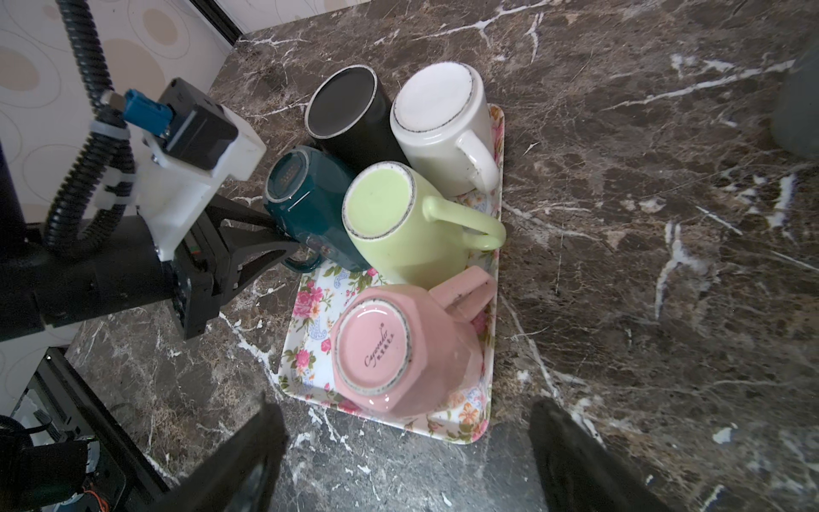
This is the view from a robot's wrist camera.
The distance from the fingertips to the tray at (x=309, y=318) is 24.8 cm.
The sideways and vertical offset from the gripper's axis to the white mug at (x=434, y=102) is 2.0 cm right and 8.7 cm up.
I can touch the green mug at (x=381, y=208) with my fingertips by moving 2.0 cm left, 2.7 cm up and 12.3 cm forward.
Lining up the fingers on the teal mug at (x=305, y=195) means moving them 8.2 cm left and 2.6 cm up.
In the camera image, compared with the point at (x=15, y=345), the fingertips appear lower.
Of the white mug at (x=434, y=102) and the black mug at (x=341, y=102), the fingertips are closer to the white mug.
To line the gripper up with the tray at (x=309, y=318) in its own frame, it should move 11.1 cm left and 11.3 cm down.
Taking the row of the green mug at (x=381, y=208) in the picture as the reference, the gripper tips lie below it.
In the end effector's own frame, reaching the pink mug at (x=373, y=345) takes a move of 2.0 cm left, 2.4 cm down and 5.7 cm forward.
